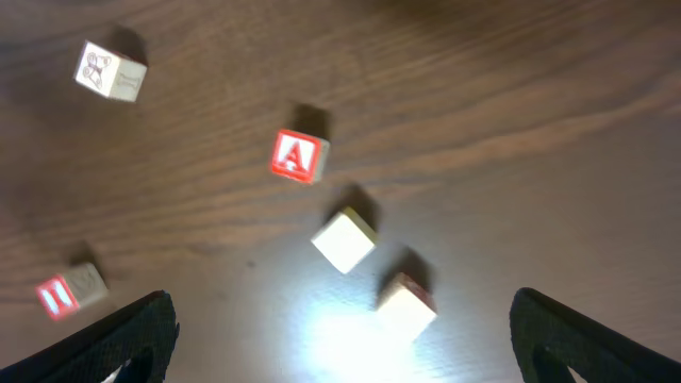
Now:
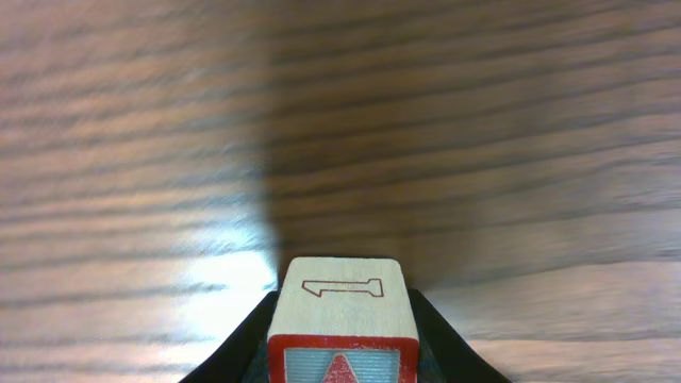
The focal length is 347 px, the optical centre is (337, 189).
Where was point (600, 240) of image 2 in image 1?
[374, 122]
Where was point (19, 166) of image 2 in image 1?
[178, 131]
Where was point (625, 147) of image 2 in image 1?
[370, 87]
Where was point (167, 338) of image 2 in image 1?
[227, 192]
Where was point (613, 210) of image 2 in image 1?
[374, 109]
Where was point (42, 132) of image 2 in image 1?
[185, 118]
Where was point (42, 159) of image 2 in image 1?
[185, 127]
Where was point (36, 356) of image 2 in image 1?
[180, 209]
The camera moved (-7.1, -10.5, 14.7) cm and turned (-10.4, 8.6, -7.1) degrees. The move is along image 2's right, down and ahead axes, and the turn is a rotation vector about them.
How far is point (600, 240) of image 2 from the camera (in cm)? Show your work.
Match in image 1: (374, 122)
Lens distortion: small
Corrected for the turn = (374, 122) rotated by (10.4, -8.6, 7.1) degrees = (335, 56)
Parallax in x = 335 − 600 = -265 px
Pixels from centre = 335 − 337 = -2 px
Depth = (focal length × move right − pixels from centre × move ahead) / parallax = (347 × (-7.1) − (-2) × 14.7) / (-265) = (-2463.7 − (-29.4)) / (-265) = -2434.3 / (-265) = 9.2 cm
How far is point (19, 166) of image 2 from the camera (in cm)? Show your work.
Match in image 1: (178, 131)
Lens distortion: small
Corrected for the turn = (178, 131) rotated by (10.4, -8.6, 7.1) degrees = (112, 29)
Parallax in y = 29 − 166 = -137 px
Pixels from centre = 29 − 189 = -160 px
Depth = (focal length × move down − pixels from centre × move ahead) / parallax = (347 × (-10.5) − (-160) × 14.7) / (-137) = (-3643.5 − (-2352)) / (-137) = -1291.5 / (-137) = 9.4 cm
